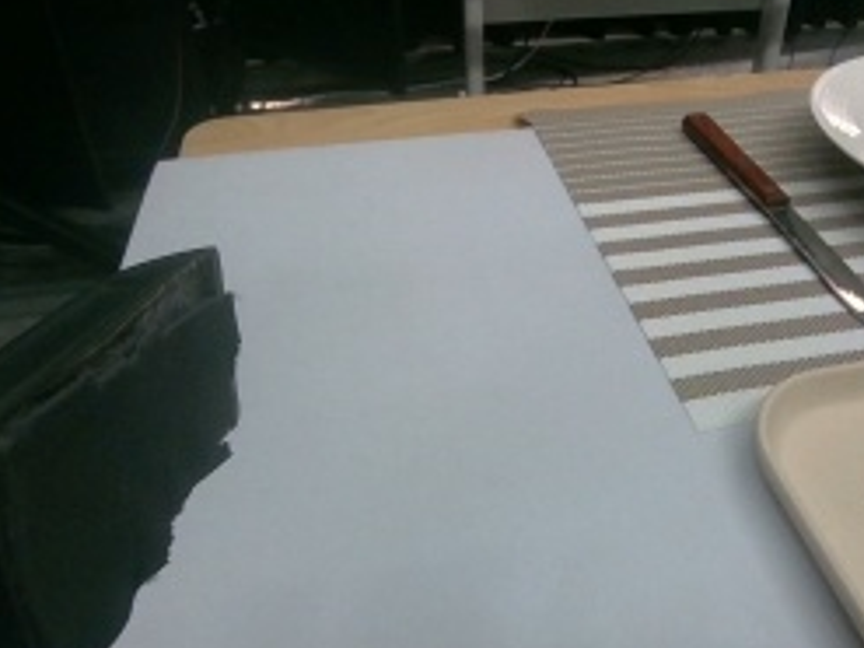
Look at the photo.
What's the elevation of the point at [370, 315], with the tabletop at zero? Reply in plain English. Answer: Measured up from the tabletop, the point at [370, 315] is at 0 millimetres.
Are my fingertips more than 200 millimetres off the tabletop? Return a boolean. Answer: false
